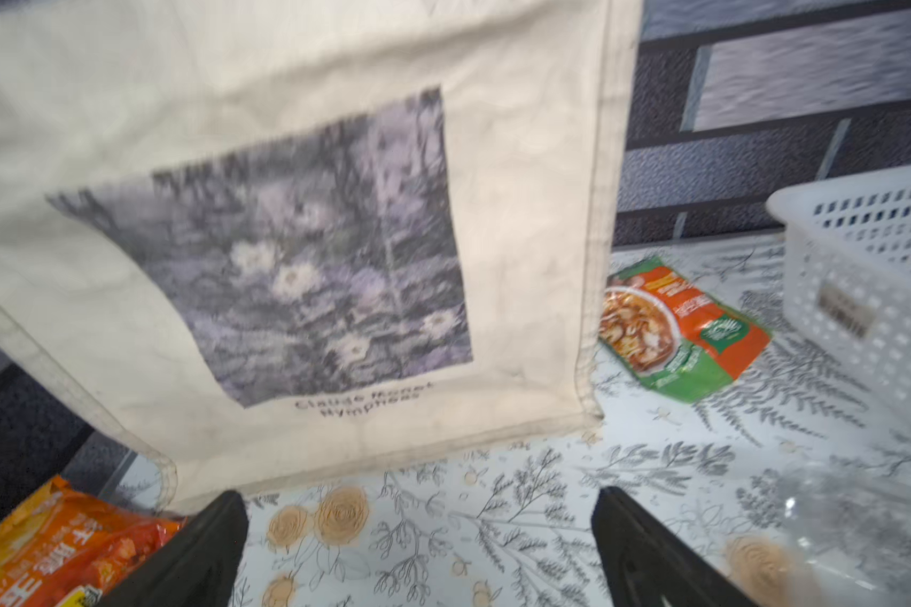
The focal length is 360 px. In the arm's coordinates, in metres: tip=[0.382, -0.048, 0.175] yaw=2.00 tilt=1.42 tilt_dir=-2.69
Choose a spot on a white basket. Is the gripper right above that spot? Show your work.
White basket: pixel (839, 264)
Spot straight below the gripper: below the picture
Error right in the picture ~ 0.276 m
Error up in the picture ~ 0.161 m
Picture right, in the arm's axes = (cos(yaw), sin(yaw)) = (cos(2.00), sin(2.00)) = (-0.416, 0.909)
Picture up, in the arm's axes = (-sin(yaw), cos(yaw)) = (-0.909, -0.416)
Move = error right * picture right + error up * picture up = 0.276 * (-0.416, 0.909) + 0.161 * (-0.909, -0.416) = (-0.261, 0.184) m
New position = tip + move = (0.382, -0.048) + (-0.261, 0.184) = (0.121, 0.136) m
Length of the move = sqrt((-0.261)**2 + 0.184**2) = 0.319 m
Lined up (within 0.02 m)? 0.319 >= 0.02, so no
